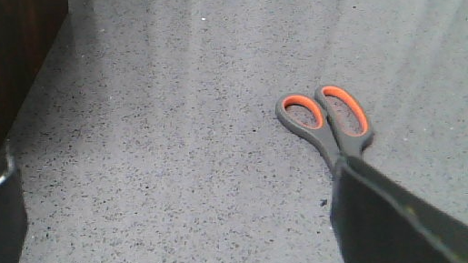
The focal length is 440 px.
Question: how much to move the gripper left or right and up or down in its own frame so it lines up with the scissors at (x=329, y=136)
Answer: 126 millimetres to the right / 111 millimetres down

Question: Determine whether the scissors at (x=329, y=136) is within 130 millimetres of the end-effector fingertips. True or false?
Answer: false

